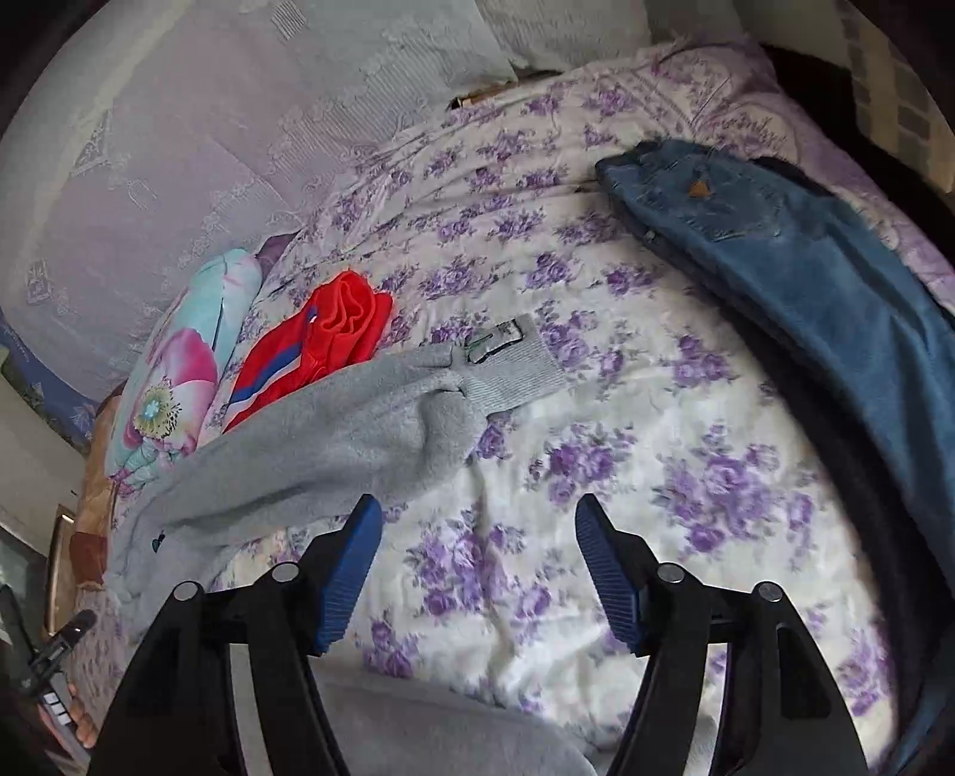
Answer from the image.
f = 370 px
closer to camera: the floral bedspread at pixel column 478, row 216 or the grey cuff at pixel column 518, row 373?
grey cuff
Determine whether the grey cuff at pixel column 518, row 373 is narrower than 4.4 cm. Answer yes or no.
no
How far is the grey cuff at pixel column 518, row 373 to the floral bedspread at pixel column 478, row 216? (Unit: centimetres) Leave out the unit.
24.3
